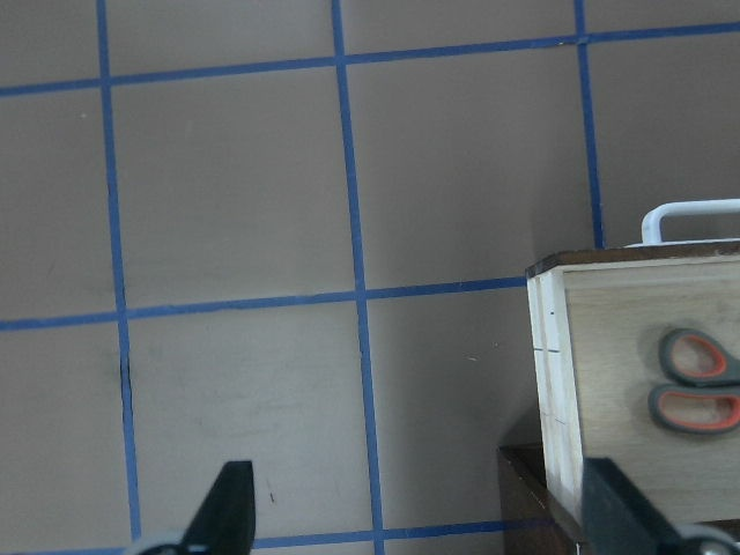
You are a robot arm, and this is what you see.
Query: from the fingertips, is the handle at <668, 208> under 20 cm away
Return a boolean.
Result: False
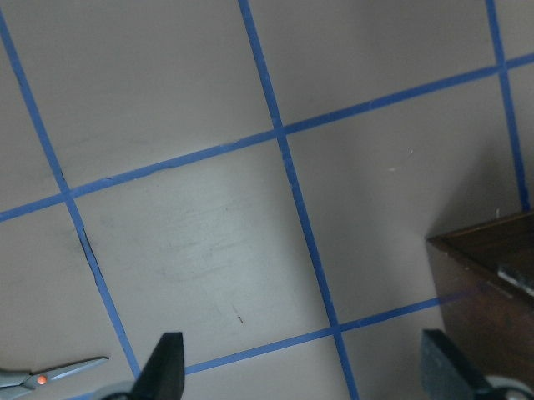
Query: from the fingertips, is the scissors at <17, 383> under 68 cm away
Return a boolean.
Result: True
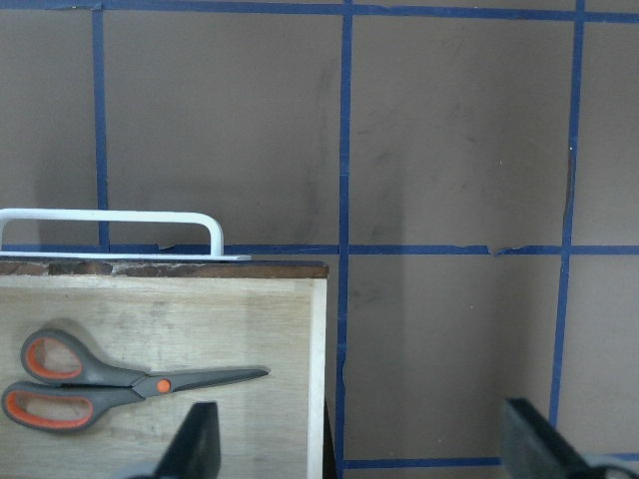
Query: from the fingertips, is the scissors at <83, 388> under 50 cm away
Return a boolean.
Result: True
